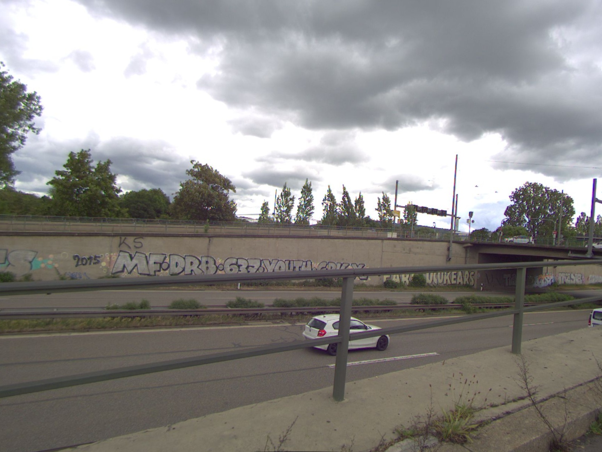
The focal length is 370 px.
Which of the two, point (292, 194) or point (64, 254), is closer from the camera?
point (64, 254)

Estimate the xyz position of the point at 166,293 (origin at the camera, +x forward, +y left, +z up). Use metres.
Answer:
(26.63, 9.74, -4.69)

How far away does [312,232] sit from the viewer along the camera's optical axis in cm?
4019

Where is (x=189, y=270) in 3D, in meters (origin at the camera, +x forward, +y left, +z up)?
(33.46, 10.10, -3.87)

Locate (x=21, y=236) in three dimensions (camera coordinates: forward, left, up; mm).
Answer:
(26910, 20432, -759)

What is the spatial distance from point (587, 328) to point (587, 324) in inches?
7.1

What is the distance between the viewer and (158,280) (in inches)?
1237

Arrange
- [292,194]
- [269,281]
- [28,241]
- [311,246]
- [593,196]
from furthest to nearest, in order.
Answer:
[292,194]
[593,196]
[311,246]
[269,281]
[28,241]

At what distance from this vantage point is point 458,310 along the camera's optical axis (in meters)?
28.8

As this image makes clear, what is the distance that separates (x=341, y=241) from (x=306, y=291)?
34.8 ft

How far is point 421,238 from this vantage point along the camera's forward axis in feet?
164

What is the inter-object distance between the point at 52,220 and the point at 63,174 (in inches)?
212

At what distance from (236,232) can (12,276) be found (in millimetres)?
17384

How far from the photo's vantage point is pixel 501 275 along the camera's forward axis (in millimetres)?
60658

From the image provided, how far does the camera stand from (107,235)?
29800 millimetres

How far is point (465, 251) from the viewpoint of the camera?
2182 inches

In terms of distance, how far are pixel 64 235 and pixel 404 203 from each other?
5246cm

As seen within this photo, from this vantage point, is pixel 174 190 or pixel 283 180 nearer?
pixel 174 190

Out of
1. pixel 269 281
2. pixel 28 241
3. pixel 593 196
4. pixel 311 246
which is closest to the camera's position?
pixel 28 241

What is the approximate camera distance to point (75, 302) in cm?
2109

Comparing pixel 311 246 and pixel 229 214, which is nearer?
pixel 311 246

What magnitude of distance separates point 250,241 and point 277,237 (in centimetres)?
314

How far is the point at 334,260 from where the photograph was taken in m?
42.0
